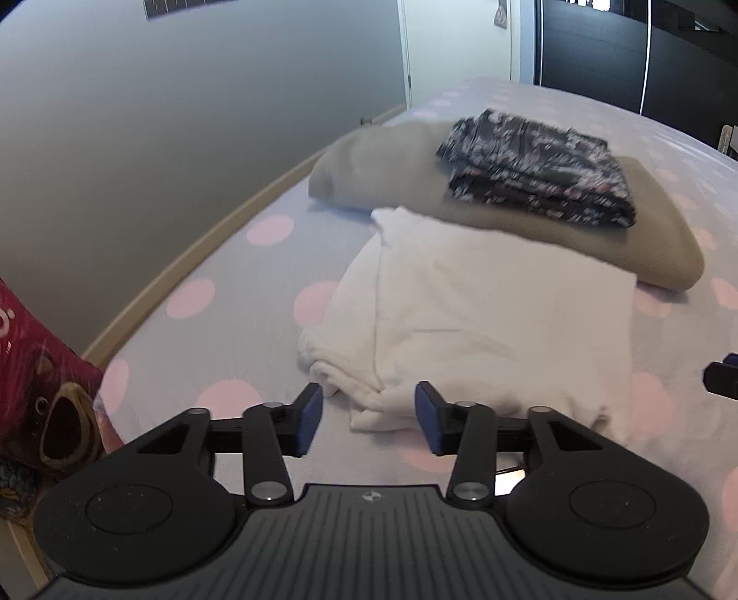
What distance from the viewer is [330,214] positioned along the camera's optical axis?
48.1 cm

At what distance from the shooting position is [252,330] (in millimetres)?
349

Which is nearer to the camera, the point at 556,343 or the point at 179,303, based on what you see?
the point at 556,343

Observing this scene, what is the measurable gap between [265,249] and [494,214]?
29.5 cm

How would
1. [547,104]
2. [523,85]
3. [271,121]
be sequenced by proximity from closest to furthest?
[547,104] → [523,85] → [271,121]

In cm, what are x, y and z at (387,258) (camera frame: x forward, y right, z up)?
(35.5, 1.6, 5.3)

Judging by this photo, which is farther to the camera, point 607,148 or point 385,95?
point 385,95

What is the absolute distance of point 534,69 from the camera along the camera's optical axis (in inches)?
68.39

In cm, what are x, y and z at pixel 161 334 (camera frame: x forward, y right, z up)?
(36.1, -25.3, -3.1)

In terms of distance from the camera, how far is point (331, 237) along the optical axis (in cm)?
44.4

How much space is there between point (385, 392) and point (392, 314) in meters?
0.093

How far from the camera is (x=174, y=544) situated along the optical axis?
0.133 ft

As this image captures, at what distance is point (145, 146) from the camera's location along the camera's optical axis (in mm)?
914

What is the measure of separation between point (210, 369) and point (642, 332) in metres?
0.452

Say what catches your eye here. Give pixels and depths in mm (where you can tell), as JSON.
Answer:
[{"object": "red printed bag", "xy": [42, 379]}, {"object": "folded beige garment", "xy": [388, 171], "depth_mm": 429}, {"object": "grey wall", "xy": [162, 116], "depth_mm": 913}, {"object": "bed", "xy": [222, 296], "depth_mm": 392}, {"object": "folded white garment", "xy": [485, 319], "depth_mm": 289}, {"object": "folded dark floral garment", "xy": [540, 171], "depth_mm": 331}]

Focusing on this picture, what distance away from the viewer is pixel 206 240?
1.327 m

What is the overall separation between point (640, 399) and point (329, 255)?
1.239 feet

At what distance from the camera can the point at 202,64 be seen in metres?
0.941
